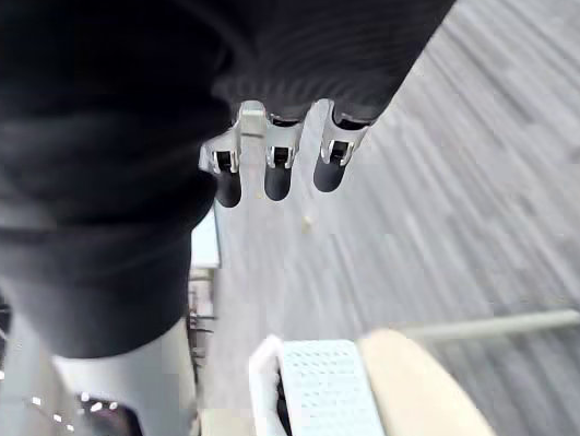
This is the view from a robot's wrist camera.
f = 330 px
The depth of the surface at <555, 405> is 0.653 m.
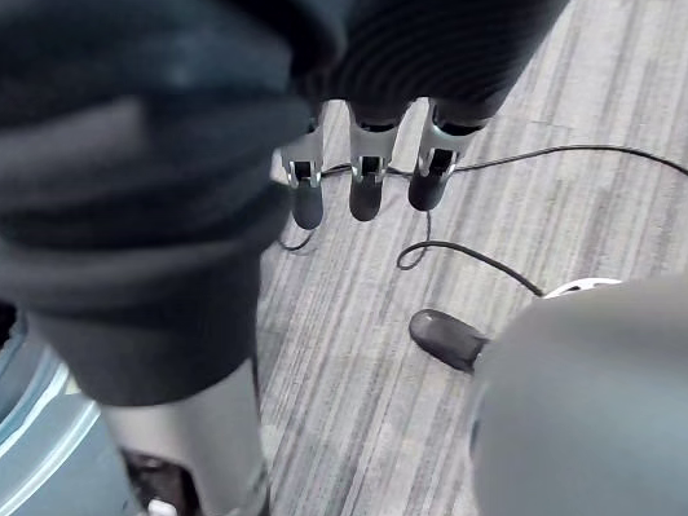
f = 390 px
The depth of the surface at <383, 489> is 0.586 m.
